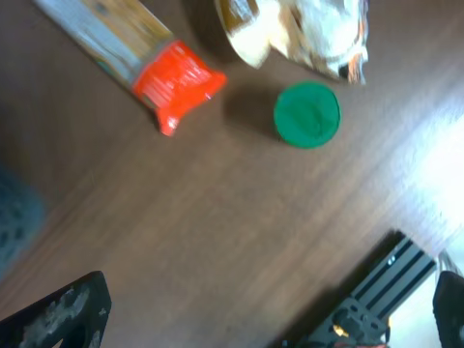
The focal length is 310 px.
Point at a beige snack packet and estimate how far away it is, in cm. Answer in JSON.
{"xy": [314, 29], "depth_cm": 34.0}
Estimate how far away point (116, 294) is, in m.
0.416
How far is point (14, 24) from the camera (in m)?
0.378
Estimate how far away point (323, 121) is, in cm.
30.6
